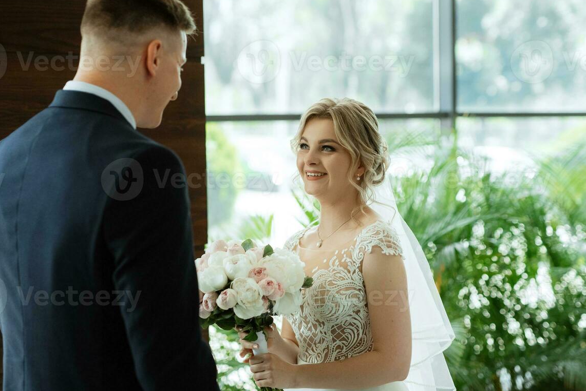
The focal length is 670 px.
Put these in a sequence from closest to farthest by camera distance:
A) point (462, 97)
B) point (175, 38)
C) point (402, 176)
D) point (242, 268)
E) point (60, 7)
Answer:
point (175, 38) < point (242, 268) < point (60, 7) < point (402, 176) < point (462, 97)

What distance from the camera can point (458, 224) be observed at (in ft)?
13.5

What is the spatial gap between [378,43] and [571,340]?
2.58 meters

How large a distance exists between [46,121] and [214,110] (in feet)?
10.1

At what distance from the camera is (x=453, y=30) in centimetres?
535

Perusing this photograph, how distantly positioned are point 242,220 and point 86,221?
3085 mm

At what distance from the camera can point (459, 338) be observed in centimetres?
411

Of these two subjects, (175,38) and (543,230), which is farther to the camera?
(543,230)

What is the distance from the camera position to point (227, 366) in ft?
12.3

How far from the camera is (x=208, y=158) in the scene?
4465mm

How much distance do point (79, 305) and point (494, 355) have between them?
372 centimetres

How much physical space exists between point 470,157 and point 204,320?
2987 millimetres

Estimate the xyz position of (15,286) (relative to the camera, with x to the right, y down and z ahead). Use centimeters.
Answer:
(-61, 20, 148)

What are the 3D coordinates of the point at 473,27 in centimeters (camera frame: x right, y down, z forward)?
(149, -139, 554)

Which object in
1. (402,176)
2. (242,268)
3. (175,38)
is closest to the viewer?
(175,38)

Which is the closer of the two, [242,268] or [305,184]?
[242,268]

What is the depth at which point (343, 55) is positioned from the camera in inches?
198

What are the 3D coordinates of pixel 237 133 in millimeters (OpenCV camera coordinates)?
(-383, -427, 4637)

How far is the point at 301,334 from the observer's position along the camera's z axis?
98.0 inches

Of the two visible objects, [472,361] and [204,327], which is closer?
[204,327]

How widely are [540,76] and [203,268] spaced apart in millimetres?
4544

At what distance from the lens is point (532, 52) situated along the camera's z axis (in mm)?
5709

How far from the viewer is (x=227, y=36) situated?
180 inches
